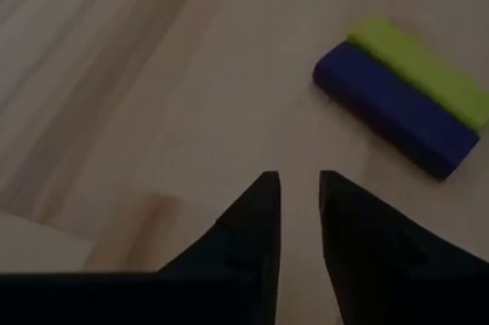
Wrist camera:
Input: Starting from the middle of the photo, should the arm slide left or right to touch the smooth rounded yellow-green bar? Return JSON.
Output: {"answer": "right"}
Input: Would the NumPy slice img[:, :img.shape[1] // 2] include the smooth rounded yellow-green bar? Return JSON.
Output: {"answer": "no"}
